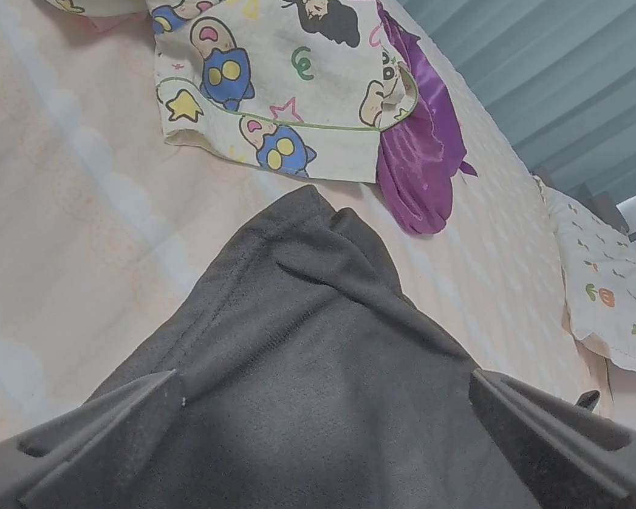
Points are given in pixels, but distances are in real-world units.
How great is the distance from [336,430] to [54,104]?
208 mm

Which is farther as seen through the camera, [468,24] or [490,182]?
[468,24]

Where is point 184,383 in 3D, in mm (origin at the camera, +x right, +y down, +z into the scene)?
(-51, 50, 111)

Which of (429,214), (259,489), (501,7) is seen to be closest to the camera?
(259,489)

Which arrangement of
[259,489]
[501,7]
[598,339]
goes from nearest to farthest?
[259,489] → [598,339] → [501,7]

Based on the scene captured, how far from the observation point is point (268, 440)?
124mm

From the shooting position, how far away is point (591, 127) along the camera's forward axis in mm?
1013

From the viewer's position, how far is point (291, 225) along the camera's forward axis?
0.502 ft

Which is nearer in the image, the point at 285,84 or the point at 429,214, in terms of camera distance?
the point at 285,84

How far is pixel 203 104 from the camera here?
0.161 metres

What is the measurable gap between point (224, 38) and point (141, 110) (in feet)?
0.210

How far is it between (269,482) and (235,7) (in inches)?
9.41

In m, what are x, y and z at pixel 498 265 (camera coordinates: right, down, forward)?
(0.232, 0.018, 0.373)

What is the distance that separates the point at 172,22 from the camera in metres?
0.140

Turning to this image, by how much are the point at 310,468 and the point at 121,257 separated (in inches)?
4.78

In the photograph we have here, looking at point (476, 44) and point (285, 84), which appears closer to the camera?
point (285, 84)

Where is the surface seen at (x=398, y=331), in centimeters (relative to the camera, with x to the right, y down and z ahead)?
(4.7, 4.6, 18.1)

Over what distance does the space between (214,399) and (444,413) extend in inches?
6.00

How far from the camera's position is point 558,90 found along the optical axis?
1.000m

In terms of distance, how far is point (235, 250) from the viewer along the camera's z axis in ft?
0.467

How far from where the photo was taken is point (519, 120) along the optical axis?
1162 millimetres

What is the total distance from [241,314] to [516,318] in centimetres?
36.1

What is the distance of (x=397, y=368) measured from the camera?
0.177 meters
